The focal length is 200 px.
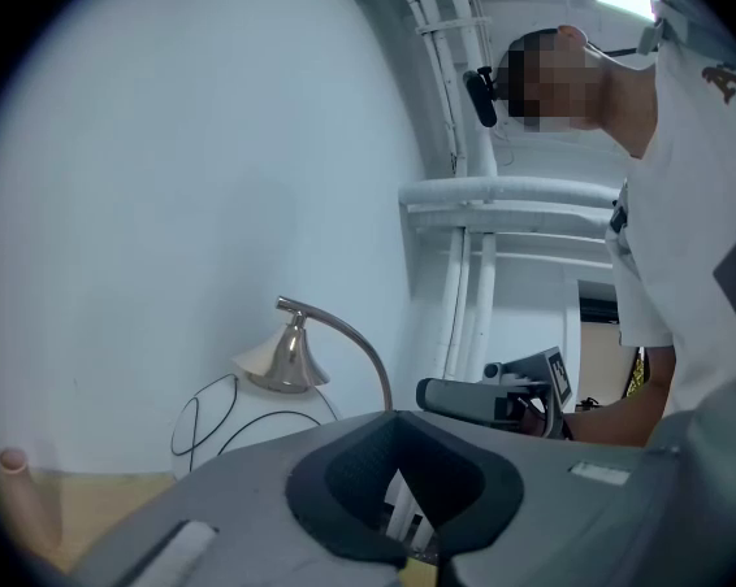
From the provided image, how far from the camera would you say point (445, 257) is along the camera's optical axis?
1403mm

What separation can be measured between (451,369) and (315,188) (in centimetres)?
102.0

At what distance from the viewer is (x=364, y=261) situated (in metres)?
0.840

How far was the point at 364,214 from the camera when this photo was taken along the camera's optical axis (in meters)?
0.822

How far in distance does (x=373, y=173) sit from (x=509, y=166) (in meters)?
1.363

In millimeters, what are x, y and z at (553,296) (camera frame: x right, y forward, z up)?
(1239, 996, -2)

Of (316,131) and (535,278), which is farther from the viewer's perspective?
(535,278)

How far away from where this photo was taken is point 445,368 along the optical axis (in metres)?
0.955

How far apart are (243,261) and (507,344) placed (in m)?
1.376

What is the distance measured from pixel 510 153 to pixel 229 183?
2.127m

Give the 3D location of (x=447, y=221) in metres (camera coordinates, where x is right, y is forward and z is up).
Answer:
(0.514, 1.187, 0.480)

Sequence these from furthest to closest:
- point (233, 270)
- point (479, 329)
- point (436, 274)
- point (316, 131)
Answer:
1. point (436, 274)
2. point (479, 329)
3. point (316, 131)
4. point (233, 270)

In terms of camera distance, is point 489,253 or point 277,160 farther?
point 489,253

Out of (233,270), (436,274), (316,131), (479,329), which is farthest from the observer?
(436,274)

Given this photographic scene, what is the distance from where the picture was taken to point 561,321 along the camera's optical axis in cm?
92.2

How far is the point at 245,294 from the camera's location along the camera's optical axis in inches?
16.36

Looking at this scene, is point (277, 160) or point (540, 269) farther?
point (540, 269)

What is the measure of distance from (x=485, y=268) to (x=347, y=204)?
0.889 m

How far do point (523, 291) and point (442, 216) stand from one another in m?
0.752

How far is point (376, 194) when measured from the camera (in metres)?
0.888

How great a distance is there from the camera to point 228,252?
0.377 meters

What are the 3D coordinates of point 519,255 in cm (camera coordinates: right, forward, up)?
(109.7, 119.0, 30.0)

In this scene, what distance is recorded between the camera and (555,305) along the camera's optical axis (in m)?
0.970
